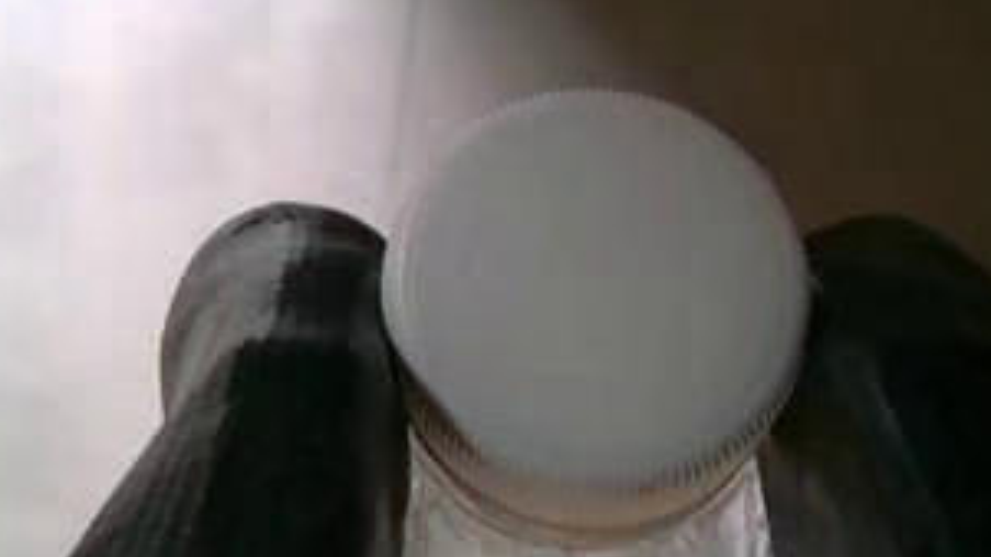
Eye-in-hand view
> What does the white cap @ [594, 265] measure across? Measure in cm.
2.6
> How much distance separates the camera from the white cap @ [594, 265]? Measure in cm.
8.6
